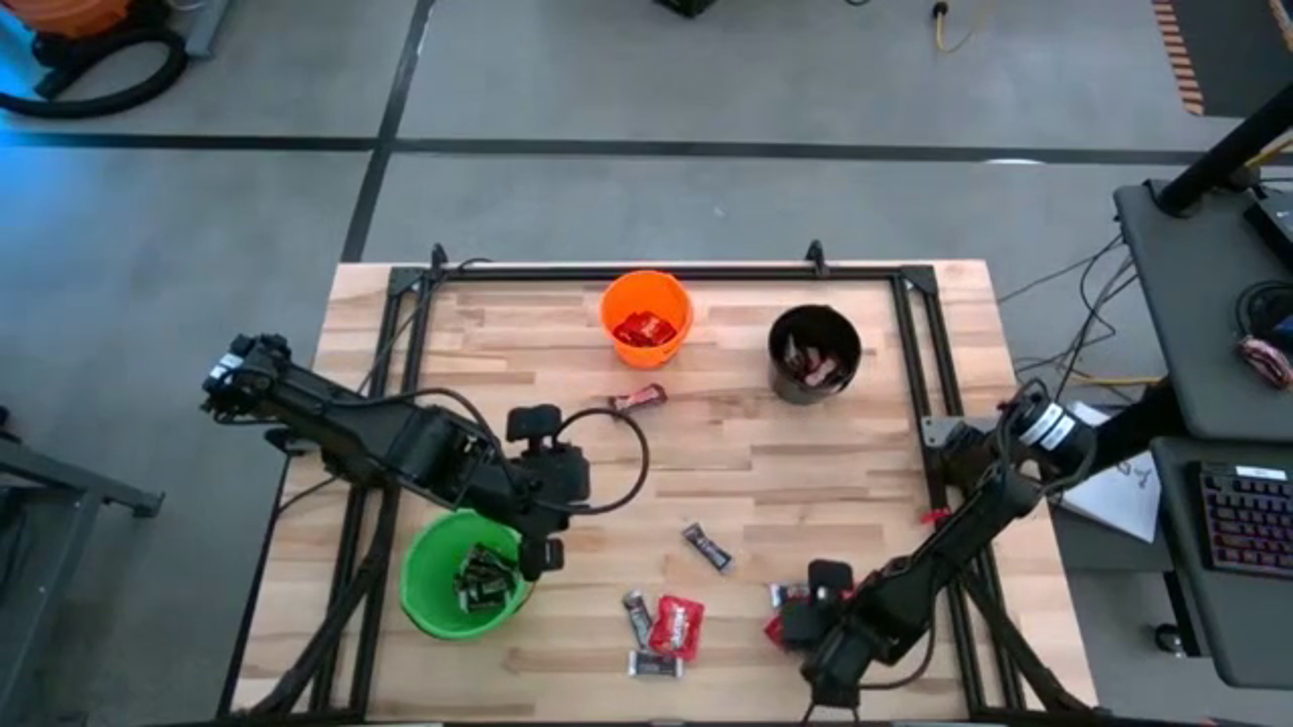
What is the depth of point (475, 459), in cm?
59.9
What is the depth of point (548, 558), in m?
0.678
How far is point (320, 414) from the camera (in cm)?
59.6
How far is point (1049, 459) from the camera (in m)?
0.665
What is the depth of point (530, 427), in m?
0.735
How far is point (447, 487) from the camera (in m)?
0.588
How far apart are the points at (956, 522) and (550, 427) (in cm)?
44.2
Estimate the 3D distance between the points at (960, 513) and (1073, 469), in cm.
11.9
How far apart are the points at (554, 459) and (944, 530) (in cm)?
41.3
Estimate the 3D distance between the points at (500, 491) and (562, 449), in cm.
11.5
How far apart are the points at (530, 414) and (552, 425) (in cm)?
3.2
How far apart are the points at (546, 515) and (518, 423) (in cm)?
17.6
